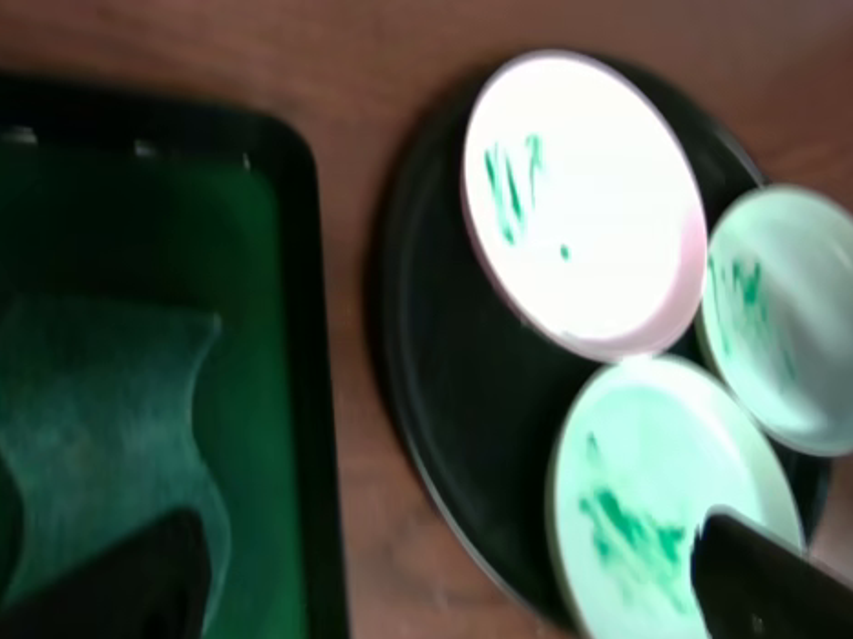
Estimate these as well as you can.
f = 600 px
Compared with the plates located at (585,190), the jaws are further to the left in the image.
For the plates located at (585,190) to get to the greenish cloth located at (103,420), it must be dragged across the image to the left.
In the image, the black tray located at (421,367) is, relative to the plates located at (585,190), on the left.
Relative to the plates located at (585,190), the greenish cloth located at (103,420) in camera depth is closer.
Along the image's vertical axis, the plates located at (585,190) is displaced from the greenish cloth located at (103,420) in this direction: up.
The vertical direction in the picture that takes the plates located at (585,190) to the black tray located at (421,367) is down.
